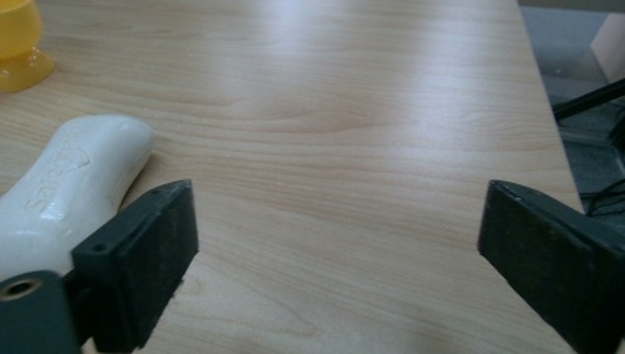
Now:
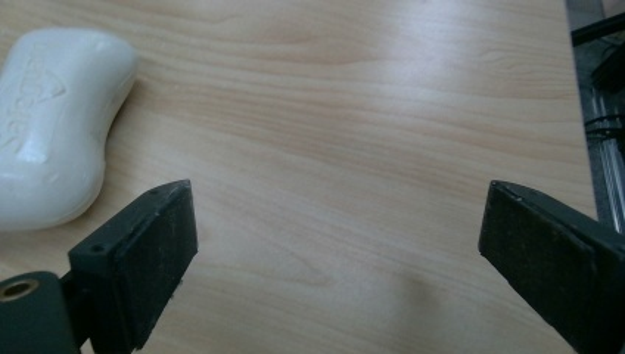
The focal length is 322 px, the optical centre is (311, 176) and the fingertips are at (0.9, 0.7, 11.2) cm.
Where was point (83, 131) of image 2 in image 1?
[100, 194]
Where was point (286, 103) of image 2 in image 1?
[282, 167]
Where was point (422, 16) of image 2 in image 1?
[407, 89]
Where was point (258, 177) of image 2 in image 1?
[252, 233]
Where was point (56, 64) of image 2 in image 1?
[86, 142]
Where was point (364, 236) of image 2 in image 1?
[353, 285]
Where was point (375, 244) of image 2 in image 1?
[362, 292]
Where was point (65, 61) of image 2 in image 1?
[93, 139]
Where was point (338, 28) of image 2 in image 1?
[331, 103]
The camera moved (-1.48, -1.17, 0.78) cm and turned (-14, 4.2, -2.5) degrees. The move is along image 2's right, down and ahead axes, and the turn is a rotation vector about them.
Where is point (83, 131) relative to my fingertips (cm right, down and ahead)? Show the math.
Match in image 1: (100, 194)
Lens distortion: small
Corrected for the turn = (100, 194) rotated by (14, -4.2, 2.5) degrees = (61, 103)
Shift in y = 103 − 131 = -28 px
Pixels from centre = 103 − 176 = -73 px
Depth = (focal length × move down − pixels from centre × move ahead) ÷ shift = (322 × (-1.17) − (-73) × 0.78) ÷ (-28) = (-376.74 − (-56.94)) ÷ (-28) = -319.8 ÷ (-28) = 11.4 cm
Right of the camera = (x − centre x) × depth ÷ focal length = (83 − 311) × 11.4 ÷ 322 = -8.1 cm
Down from the camera = (y − centre y) × depth ÷ focal length = (131 − 176) × 11.4 ÷ 322 = -1.6 cm
From the fingertips = (right, down, depth) − fingertips = (-8.1, -1.6, 11.4) − (0.9, 0.7, 11.2) = (-9.0, -2.3, 0.2) cm
Between the fingers? no
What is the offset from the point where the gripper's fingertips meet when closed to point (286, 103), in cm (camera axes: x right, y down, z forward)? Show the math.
Match in image 1: (282, 167)
Lens distortion: small
Corrected for the turn = (282, 167) rotated by (14, -4.2, 2.5) degrees = (259, 84)
Shift in x = 259 − 286 = -27 px
Pixels from centre = 259 − 311 = -52 px
Depth = (focal length × move right − pixels from centre × move ahead) ÷ shift = (322 × (-1.48) − (-52) × 0.78) ÷ (-27) = (-476.56 − (-40.56)) ÷ (-27) = -436 ÷ (-27) = 16.1 cm
Right of the camera = (x − centre x) × depth ÷ focal length = (286 − 311) × 16.1 ÷ 322 = -1.3 cm
Down from the camera = (y − centre y) × depth ÷ focal length = (103 − 176) × 16.1 ÷ 322 = -3.7 cm
From the fingertips = (right, down, depth) − fingertips = (-1.3, -3.7, 16.1) − (0.9, 0.7, 11.2) = (-2.2, -4.4, 4.9) cm
Between the fingers? no
